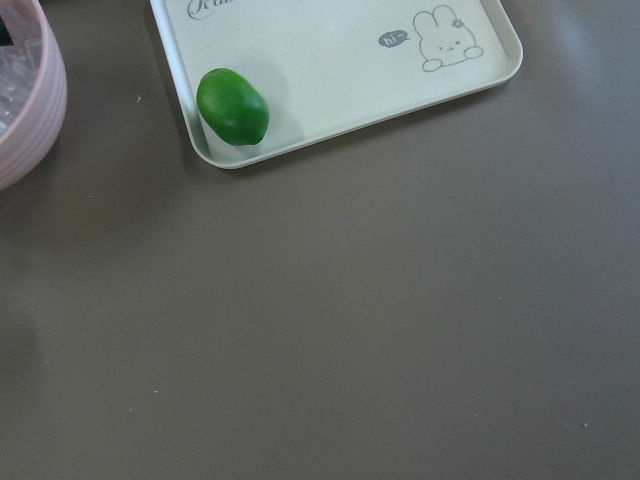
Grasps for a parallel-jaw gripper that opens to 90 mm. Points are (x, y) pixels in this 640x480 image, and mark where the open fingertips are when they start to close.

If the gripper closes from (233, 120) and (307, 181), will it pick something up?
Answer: No

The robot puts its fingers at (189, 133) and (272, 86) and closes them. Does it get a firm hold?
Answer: Yes

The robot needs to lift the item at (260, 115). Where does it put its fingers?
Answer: [[204, 142], [265, 91]]

